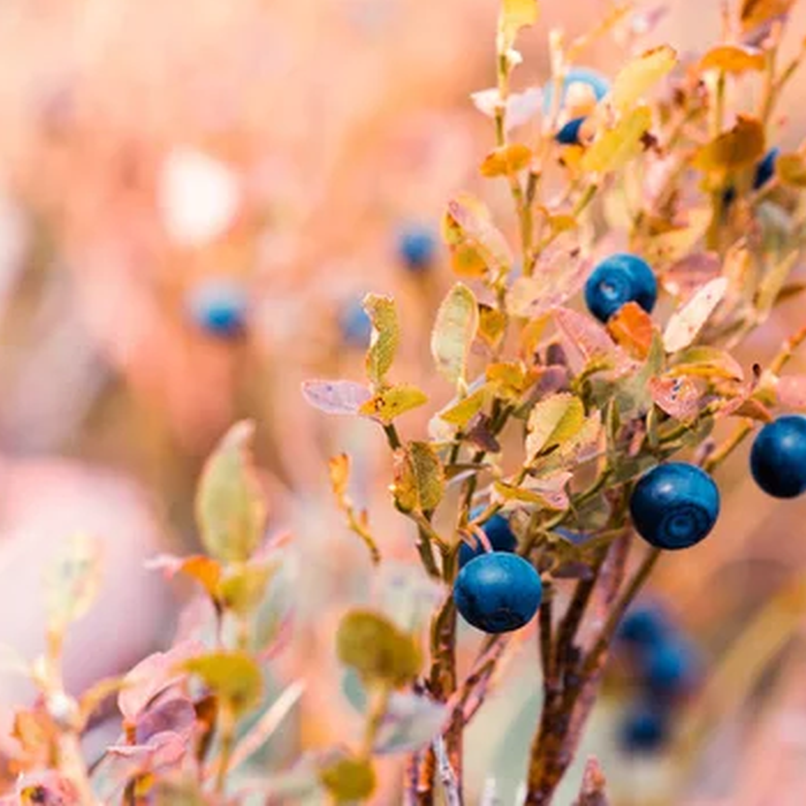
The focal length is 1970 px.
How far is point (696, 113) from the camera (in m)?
0.19
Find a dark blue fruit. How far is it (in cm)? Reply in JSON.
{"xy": [791, 457], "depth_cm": 18.8}
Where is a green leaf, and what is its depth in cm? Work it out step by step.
Pixel: (231, 498)
Endpoints: (229, 560), (238, 422)
Span in pixels = √((238 − 229)² + (560 − 422)²) = 138 px
Actual span ≈ 1.3 cm
Depth = focal length × actual span / span in pixels = 1970 × 1.3 / 138 = 18.6 cm
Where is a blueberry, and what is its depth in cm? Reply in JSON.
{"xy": [498, 592], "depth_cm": 16.4}
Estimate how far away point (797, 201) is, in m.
0.20
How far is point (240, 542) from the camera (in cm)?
18.8
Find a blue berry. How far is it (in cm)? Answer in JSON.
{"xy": [675, 505], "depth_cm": 17.3}
